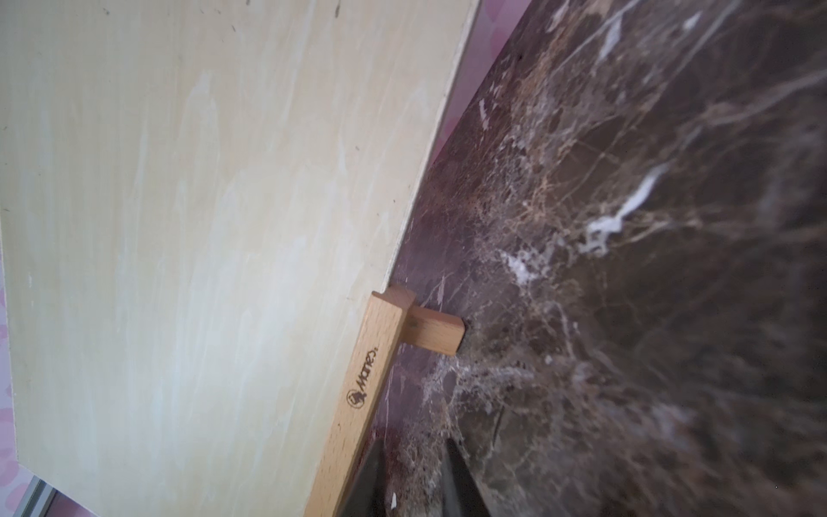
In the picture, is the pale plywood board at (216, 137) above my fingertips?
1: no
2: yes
2
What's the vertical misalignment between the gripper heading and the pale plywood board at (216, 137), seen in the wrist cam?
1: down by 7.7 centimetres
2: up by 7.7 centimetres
2
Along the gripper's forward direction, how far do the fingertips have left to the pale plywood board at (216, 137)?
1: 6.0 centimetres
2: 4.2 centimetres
1
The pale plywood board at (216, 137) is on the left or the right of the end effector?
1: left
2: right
1
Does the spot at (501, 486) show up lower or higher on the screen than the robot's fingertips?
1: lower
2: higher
1
